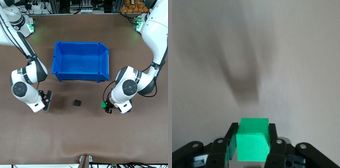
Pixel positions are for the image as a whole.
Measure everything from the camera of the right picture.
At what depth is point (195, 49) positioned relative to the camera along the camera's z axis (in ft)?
0.653

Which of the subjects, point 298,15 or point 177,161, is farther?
point 298,15

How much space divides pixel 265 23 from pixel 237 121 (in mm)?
169

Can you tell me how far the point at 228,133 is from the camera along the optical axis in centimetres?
13.6

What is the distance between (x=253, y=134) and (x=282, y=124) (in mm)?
125

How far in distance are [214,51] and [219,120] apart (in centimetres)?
12.1

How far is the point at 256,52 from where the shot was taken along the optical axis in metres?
0.198

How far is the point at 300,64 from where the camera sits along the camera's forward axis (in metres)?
0.203

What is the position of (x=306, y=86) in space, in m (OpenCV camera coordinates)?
(0.082, 0.004, 0.217)

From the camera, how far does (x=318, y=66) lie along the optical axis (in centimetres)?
20.4

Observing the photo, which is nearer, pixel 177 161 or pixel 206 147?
pixel 177 161

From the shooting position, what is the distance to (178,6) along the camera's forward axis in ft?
0.596

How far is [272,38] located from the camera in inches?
7.53

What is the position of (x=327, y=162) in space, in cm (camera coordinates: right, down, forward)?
(4.8, 5.3, 8.8)

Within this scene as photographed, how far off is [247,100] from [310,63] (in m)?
0.116

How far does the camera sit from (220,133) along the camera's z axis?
256 mm

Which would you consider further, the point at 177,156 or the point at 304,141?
the point at 304,141
